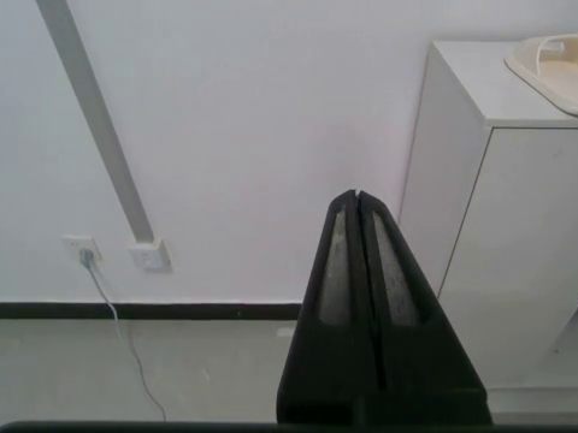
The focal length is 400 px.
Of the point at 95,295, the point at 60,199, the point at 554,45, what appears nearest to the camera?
the point at 554,45

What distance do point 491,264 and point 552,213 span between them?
0.120 metres

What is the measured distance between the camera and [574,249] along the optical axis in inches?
22.76

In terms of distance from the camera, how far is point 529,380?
35.52 inches

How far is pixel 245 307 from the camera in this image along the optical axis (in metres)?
1.132

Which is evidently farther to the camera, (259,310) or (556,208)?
(259,310)

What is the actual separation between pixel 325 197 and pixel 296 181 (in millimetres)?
77

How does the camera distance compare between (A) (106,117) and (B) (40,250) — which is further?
(B) (40,250)

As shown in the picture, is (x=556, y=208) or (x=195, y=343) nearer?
(x=556, y=208)

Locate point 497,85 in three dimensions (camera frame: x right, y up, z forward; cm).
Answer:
(28.3, 17.8, 50.7)

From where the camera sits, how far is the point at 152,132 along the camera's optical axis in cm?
81.1

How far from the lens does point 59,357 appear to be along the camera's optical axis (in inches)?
43.85

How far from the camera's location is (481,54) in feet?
1.991

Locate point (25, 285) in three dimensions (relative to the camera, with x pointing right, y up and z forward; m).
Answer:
(-0.707, -0.187, 1.110)

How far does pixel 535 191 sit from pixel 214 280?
0.814 m

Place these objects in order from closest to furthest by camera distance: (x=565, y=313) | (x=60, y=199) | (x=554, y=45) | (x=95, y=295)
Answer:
(x=554, y=45)
(x=565, y=313)
(x=60, y=199)
(x=95, y=295)

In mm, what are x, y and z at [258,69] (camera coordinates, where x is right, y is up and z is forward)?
(-55, 269, 724)

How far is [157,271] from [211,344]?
26.2 centimetres

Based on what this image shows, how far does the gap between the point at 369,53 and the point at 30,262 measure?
97.0 cm

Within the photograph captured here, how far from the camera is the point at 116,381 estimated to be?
106.5 centimetres

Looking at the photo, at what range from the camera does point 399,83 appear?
2.391 ft

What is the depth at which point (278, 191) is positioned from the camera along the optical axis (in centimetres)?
89.0

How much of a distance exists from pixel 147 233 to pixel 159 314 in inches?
12.29
